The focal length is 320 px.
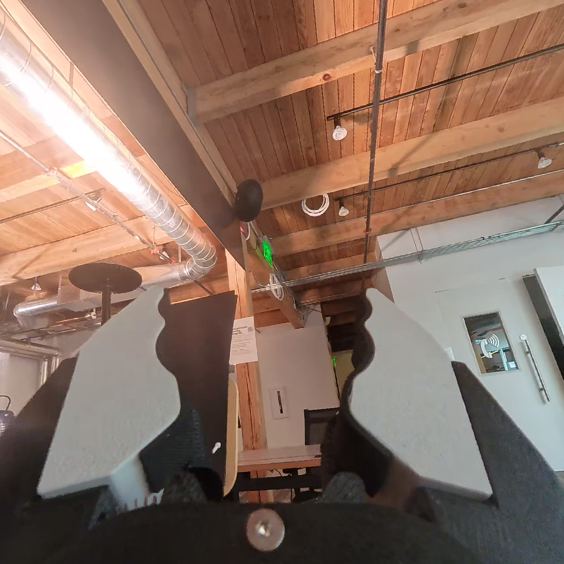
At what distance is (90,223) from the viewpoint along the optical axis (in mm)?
3892

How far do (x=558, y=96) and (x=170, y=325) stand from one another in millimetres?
4202

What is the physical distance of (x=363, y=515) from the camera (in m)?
0.05

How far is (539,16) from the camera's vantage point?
2607mm

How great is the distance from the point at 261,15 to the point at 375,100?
937 millimetres

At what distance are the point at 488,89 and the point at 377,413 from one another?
389.4cm

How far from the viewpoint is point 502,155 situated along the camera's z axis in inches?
156.28

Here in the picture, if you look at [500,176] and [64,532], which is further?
[500,176]

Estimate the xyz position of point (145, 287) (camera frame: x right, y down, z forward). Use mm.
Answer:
(-1716, 107, 3890)

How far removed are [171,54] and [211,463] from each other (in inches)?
107.29

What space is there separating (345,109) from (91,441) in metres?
3.40

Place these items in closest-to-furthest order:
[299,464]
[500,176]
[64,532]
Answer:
[64,532] < [299,464] < [500,176]

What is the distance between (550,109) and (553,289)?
2.23m

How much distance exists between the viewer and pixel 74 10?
1371 millimetres

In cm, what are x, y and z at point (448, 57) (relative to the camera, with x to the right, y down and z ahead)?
(127.8, -172.4, 277.2)

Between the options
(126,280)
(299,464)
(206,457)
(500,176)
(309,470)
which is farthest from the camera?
(500,176)

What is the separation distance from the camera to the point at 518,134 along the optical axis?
327.9 cm

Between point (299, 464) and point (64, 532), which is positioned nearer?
point (64, 532)

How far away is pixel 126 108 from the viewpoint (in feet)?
5.24

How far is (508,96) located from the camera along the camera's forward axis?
3231 mm

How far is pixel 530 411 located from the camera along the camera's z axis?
403.7cm

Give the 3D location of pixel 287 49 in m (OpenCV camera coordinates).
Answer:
(0.019, -1.651, 2.499)
